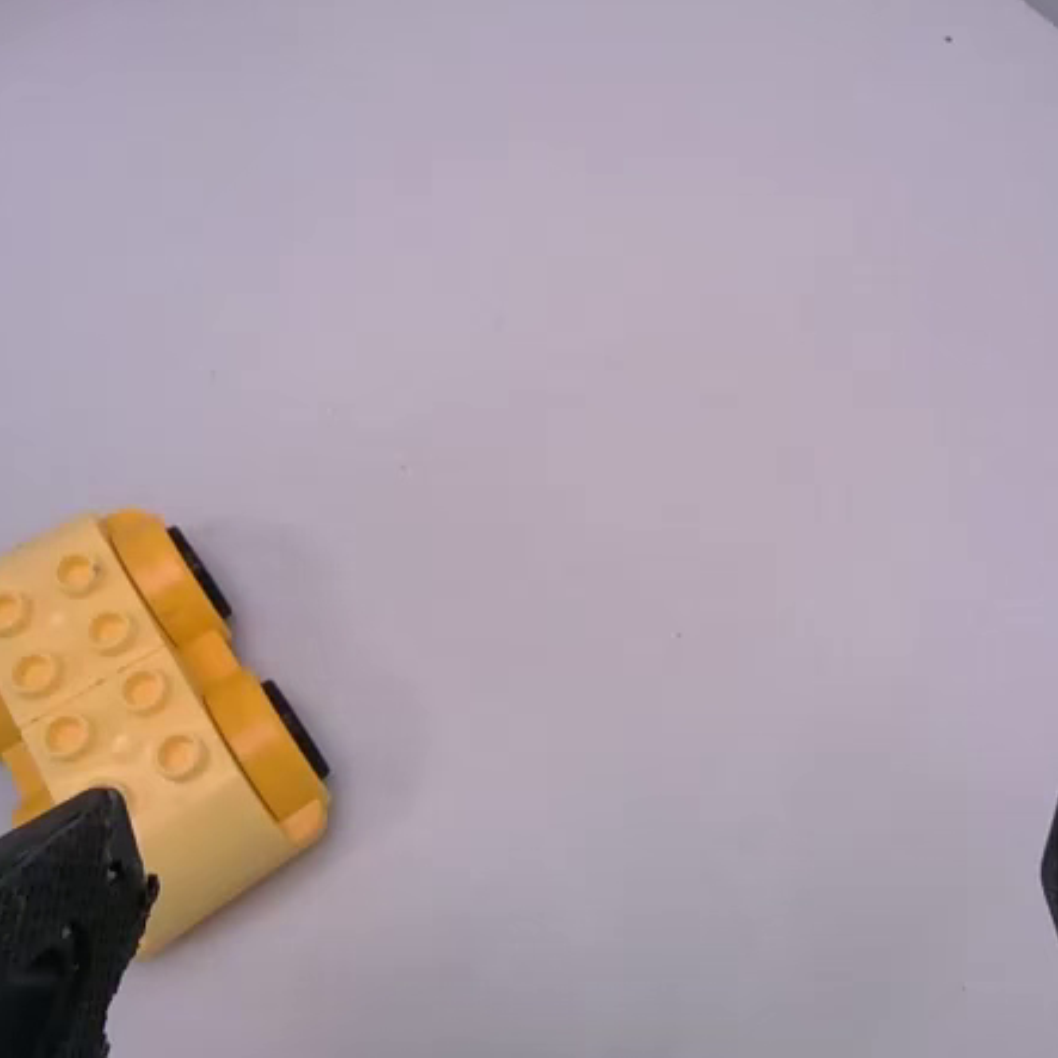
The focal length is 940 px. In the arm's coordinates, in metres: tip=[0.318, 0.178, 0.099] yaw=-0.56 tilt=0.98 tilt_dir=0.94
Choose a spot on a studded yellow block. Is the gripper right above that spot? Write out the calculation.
Studded yellow block: at (84, 665)
Going straight down, the gripper lands at: (532, 944)
Error right in the picture: about -0.095 m
Error up in the picture: about 0.049 m
Picture right, in the arm's axes = (cos(yaw), sin(yaw)) = (cos(-0.56), sin(-0.56)) = (0.847, -0.531)
Picture up, in the arm's axes = (-sin(yaw), cos(yaw)) = (0.531, 0.847)
Move = error right * picture right + error up * picture up = -0.095 * (0.847, -0.531) + 0.049 * (0.531, 0.847) = (-0.054, 0.092) m
New position = tip + move = (0.318, 0.178) + (-0.054, 0.092) = (0.264, 0.270) m
Distance to move = sqrt((-0.054)^2 + 0.092^2) = 0.107 m
Lined up (within 0.02 m)? 0.107 >= 0.02, so no
